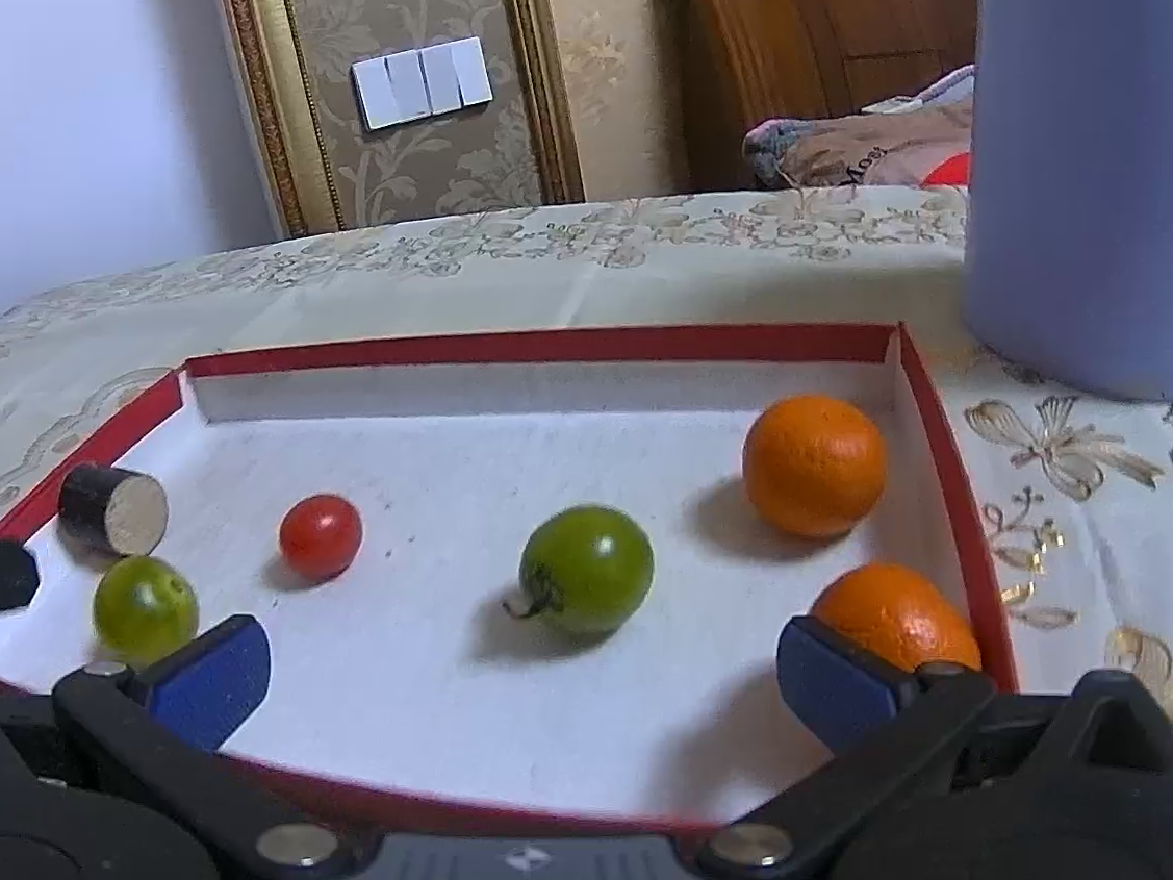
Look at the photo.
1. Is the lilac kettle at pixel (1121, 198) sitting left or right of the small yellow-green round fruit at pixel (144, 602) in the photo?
right
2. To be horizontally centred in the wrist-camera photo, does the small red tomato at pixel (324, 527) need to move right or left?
right
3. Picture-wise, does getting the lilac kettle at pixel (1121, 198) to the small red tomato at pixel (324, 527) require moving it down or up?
down
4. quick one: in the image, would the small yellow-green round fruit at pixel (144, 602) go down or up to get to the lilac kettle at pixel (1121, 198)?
up
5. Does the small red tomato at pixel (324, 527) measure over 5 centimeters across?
no
